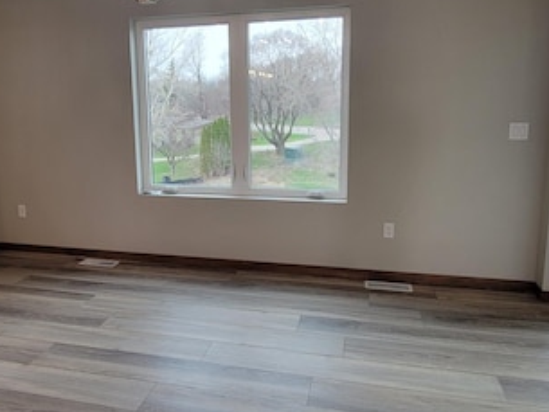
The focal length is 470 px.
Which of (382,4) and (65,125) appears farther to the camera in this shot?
(65,125)

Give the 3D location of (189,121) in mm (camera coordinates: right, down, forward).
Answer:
(-715, -707, 3817)

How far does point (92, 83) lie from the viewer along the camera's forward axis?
377 centimetres

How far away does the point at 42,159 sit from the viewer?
13.2ft

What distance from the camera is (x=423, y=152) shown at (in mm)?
3409

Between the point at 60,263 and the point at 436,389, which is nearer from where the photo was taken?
the point at 436,389

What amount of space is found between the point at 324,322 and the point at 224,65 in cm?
206

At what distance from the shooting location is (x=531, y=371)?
8.35 ft

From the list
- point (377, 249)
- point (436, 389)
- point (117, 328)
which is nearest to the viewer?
point (436, 389)

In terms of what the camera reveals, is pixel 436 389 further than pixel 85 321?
No

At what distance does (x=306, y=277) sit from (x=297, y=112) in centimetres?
128

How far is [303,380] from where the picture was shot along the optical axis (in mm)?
2405

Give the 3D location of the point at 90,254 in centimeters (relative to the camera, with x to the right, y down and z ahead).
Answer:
(-167, 43, 415)

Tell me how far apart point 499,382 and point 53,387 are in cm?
217

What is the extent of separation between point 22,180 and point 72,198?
0.54 m

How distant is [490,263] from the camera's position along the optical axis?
3.53m

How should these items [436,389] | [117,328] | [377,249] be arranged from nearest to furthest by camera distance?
[436,389], [117,328], [377,249]

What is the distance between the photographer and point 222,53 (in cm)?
363

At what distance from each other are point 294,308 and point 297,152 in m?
1.20

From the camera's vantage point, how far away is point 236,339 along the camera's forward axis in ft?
9.13

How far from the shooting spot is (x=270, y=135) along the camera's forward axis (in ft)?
12.1

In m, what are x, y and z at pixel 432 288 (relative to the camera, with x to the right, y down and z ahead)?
(1.11, 0.58, 3.55)

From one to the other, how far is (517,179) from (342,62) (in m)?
1.44
